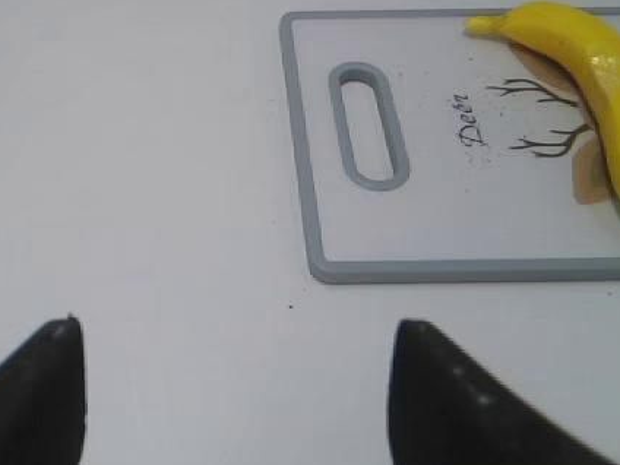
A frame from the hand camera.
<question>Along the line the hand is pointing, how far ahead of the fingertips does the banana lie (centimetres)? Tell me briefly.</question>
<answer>Looking down the gripper's axis, the fingertips are behind the banana by 34.5 centimeters.</answer>
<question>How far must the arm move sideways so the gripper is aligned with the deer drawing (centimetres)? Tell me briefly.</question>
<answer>The lateral offset of the deer drawing from the gripper fingertips is 21.7 centimeters right.</answer>
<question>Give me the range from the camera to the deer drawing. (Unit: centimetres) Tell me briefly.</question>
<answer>In camera coordinates, the deer drawing has a depth of 48.0 centimeters.</answer>
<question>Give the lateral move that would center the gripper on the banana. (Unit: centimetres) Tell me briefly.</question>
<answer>The lateral offset of the banana from the gripper fingertips is 23.3 centimeters right.</answer>
